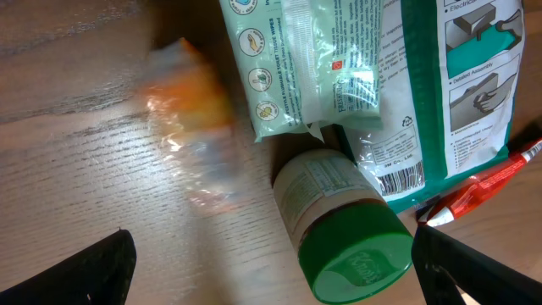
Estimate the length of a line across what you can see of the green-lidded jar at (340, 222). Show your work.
True size ≈ 5.9 cm
Edges: (294, 246), (383, 201)
Apparent size = sqrt((383 - 294)^2 + (246 - 201)^2) = 100 px
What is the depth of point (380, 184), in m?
0.225
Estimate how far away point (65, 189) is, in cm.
17.2
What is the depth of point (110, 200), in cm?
18.5
